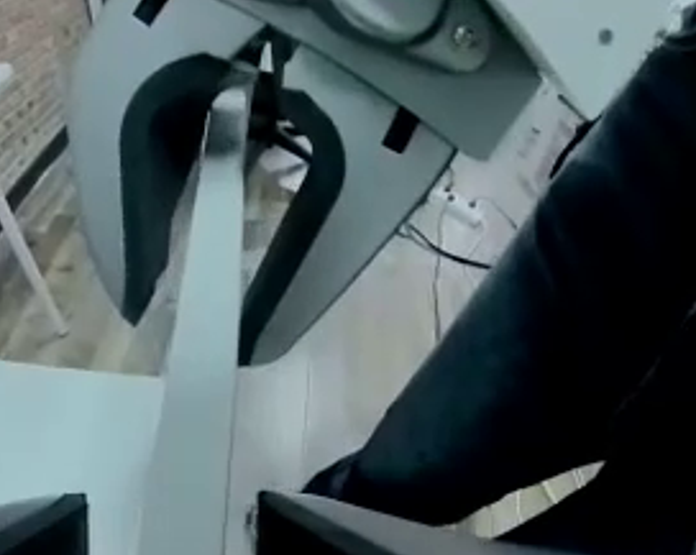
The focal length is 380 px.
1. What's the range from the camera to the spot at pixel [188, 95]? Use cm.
10.5 cm
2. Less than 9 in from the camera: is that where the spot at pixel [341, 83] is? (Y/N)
Y
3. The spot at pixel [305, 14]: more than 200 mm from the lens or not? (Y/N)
N
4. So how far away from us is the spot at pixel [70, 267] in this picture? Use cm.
101.3 cm
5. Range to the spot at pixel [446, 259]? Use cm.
149.5 cm
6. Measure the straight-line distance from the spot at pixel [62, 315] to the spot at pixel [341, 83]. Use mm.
1132 mm
